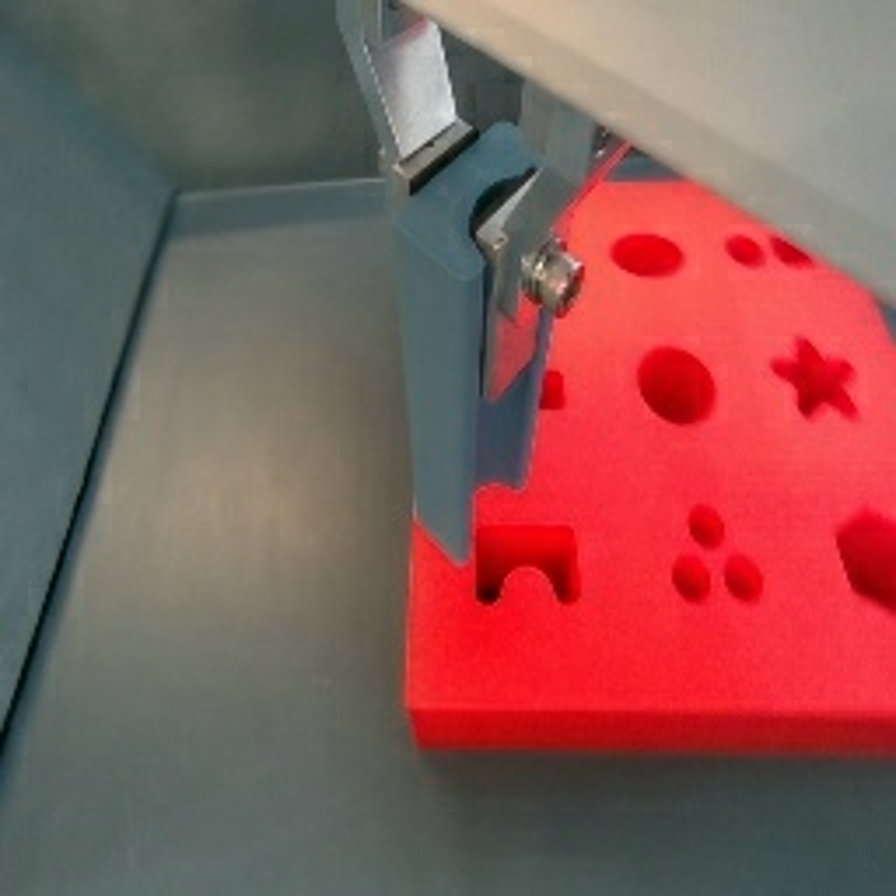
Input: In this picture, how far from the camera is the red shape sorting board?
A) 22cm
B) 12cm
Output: A
